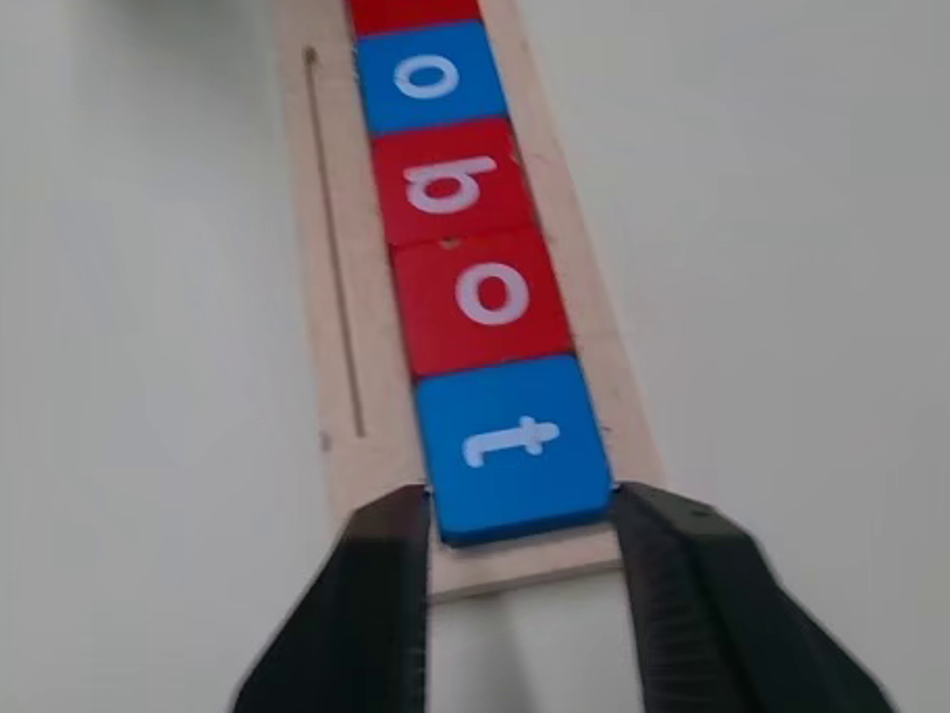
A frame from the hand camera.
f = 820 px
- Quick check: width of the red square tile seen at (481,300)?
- 1.2 in
